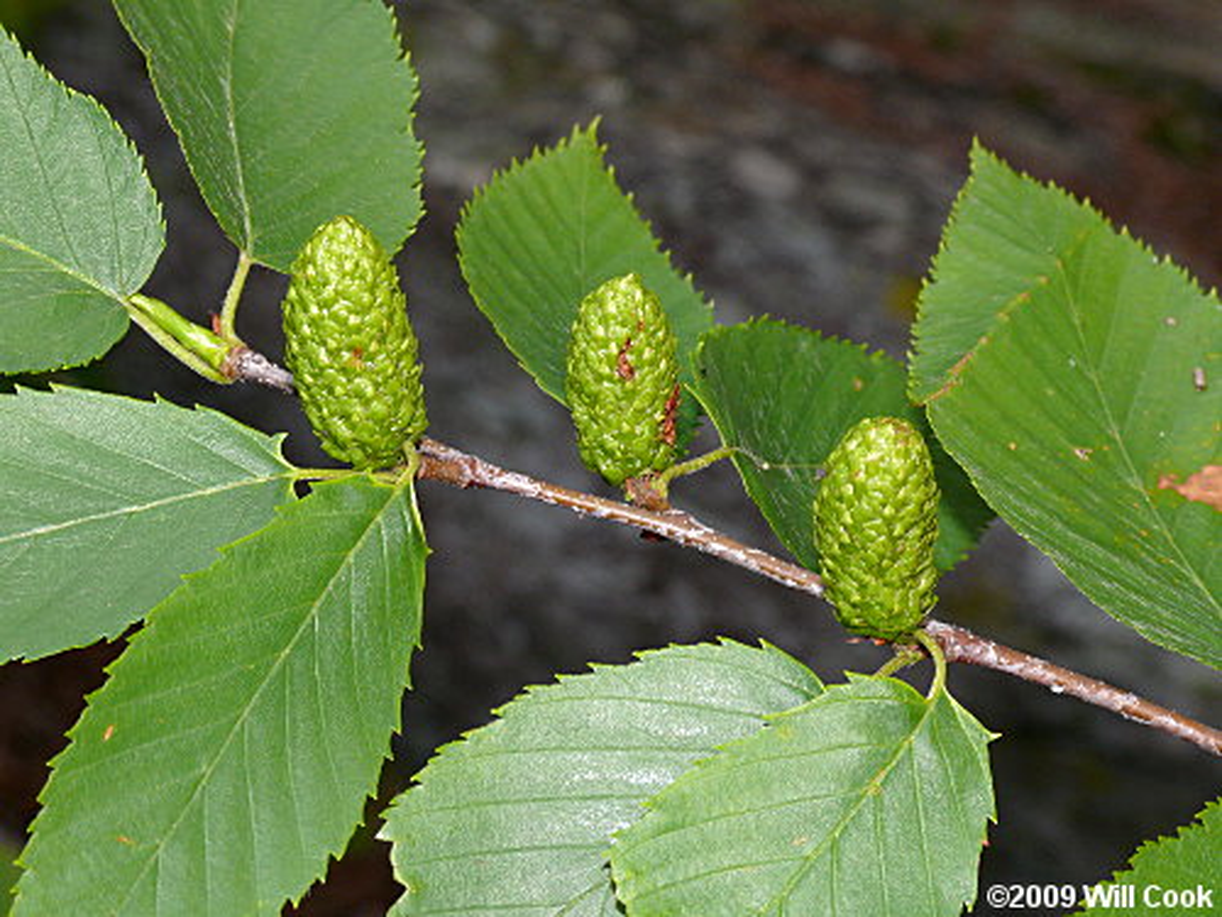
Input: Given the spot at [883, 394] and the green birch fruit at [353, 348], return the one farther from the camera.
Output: spot at [883, 394]
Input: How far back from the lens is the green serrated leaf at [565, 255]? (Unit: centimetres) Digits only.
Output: 25.9
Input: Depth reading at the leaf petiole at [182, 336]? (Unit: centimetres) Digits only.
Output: 22.7
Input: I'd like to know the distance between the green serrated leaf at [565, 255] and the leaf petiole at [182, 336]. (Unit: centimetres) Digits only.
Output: 5.4
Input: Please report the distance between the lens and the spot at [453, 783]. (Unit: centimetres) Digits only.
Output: 21.1
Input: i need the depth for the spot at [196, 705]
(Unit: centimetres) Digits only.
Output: 20.0
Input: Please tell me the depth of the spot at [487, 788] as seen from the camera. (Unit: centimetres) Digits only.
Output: 21.1
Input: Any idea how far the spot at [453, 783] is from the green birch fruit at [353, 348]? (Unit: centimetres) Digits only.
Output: 4.6
